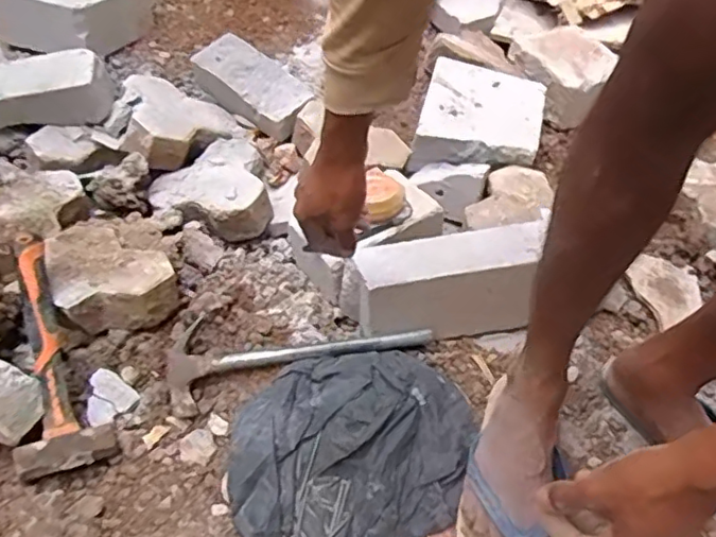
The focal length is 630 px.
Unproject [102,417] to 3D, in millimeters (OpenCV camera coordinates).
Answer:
(-307, 179, 751)

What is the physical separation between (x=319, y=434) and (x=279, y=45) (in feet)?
2.577

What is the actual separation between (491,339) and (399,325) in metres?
0.133

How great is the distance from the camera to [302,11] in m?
1.265

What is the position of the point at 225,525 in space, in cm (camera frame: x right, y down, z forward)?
(-14.7, 28.5, 69.4)

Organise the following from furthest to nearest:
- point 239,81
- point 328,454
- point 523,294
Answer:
point 239,81, point 523,294, point 328,454

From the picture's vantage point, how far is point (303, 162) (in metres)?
1.061

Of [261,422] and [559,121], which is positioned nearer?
[261,422]

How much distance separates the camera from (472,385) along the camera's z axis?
0.789m

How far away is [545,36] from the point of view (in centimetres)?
127.4

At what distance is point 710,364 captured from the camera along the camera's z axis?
0.614m

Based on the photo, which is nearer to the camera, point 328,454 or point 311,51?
point 328,454

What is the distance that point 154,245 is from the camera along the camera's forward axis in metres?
0.872

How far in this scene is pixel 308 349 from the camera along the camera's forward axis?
79.8cm

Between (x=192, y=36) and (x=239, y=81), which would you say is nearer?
(x=239, y=81)

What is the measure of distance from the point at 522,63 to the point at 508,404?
79.7cm

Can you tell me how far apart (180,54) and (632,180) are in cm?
99.2

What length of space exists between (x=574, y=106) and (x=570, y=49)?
0.589ft

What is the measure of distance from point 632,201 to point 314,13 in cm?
95.3

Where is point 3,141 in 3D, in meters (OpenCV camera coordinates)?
(-0.572, -0.204, 1.006)

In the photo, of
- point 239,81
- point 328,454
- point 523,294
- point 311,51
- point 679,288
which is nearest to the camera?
point 328,454

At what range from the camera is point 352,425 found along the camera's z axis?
0.729m

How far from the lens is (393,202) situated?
89.2cm
